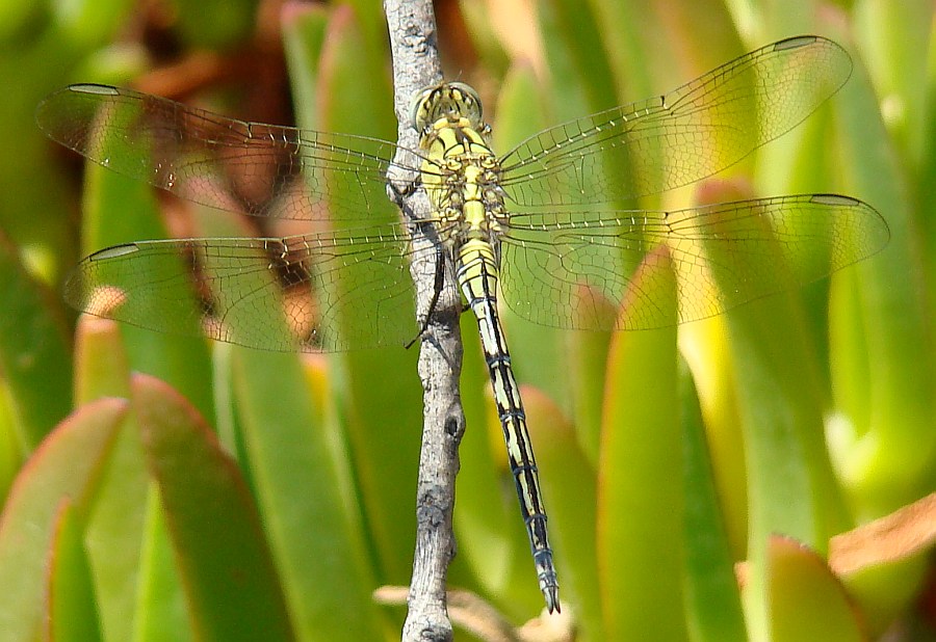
### how long is the thing, the dragonfly
6.1 cm

